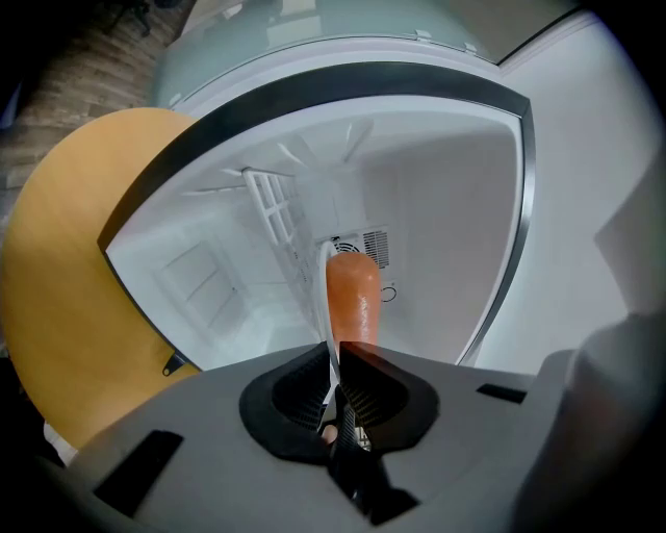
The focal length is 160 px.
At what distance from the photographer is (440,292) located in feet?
0.674

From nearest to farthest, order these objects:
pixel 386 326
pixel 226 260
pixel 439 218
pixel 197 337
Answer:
1. pixel 439 218
2. pixel 197 337
3. pixel 226 260
4. pixel 386 326

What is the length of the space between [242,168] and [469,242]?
210 millimetres

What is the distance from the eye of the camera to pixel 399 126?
73 mm

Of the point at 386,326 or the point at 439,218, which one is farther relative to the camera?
the point at 386,326

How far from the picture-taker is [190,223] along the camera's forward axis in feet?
0.717

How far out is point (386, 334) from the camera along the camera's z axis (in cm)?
33.7

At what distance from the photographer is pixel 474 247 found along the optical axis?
0.126 meters

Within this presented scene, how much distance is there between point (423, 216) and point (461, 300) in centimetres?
12.7

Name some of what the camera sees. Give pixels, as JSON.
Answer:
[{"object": "plate", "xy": [325, 311]}]

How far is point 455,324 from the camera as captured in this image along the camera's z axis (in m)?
0.178

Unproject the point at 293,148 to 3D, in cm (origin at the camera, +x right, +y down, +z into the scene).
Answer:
(-2.6, -7.4, 8.5)

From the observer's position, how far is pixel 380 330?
0.351 m

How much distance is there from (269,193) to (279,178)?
4.4 cm

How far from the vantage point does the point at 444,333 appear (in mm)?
205

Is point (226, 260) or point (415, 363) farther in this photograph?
point (226, 260)

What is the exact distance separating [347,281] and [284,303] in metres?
0.306

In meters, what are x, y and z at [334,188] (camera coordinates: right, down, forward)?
(0.000, -0.134, 0.259)
